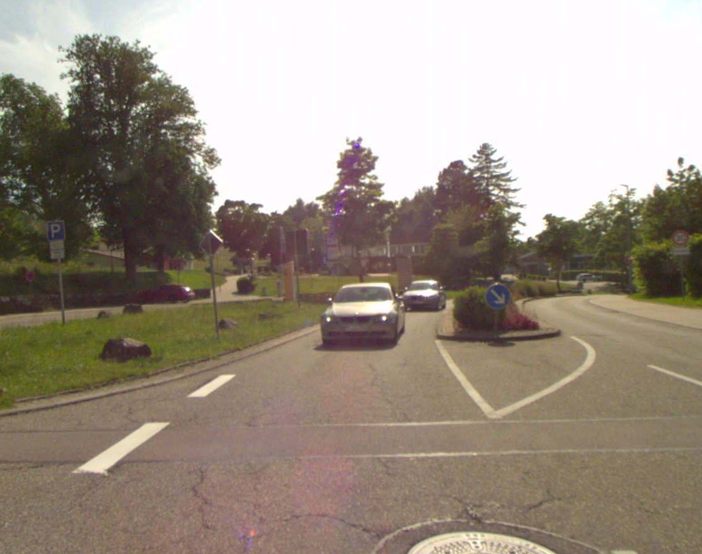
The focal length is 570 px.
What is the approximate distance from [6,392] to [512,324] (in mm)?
11033

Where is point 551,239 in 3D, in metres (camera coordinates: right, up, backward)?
(23.14, 4.31, -68.00)

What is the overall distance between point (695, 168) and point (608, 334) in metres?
28.4

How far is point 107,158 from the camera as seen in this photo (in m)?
42.5

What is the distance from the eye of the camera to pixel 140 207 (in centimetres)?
4081

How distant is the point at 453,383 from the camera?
28.2 ft

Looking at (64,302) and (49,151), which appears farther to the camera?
(49,151)

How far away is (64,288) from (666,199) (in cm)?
3966

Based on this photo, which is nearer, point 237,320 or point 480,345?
point 480,345

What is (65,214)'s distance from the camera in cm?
4031

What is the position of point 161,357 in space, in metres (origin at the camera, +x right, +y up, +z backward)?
(-3.67, -1.53, -10.68)

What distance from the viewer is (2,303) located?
2731 centimetres

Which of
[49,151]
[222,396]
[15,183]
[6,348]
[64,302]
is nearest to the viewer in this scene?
[222,396]

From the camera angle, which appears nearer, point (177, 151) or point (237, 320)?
point (237, 320)

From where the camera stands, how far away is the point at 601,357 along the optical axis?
427 inches

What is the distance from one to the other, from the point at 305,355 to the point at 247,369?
216cm

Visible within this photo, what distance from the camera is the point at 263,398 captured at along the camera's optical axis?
7.90 m

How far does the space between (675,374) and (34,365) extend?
413 inches

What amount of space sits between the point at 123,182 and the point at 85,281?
8038mm

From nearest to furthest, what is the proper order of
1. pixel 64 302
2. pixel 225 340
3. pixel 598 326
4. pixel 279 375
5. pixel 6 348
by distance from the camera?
1. pixel 279 375
2. pixel 6 348
3. pixel 225 340
4. pixel 598 326
5. pixel 64 302

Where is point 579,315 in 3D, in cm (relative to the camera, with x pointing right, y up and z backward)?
(838, -144, -2159)

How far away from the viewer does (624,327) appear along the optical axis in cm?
1668

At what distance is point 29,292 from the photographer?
97.7 feet
